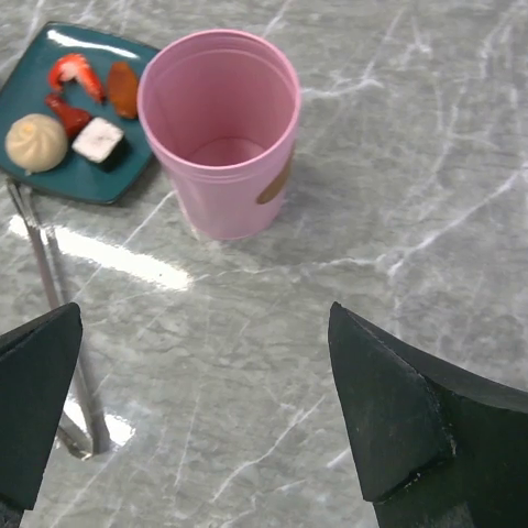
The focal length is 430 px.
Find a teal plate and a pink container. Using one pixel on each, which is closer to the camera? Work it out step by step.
Teal plate: pixel (75, 178), depth: about 43.1 cm
Pink container: pixel (220, 99), depth: about 36.6 cm
Comparison: 36.6 < 43.1
Closer to the camera: pink container
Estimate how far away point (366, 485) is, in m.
0.111
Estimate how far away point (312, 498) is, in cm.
36.2
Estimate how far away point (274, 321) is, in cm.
39.8
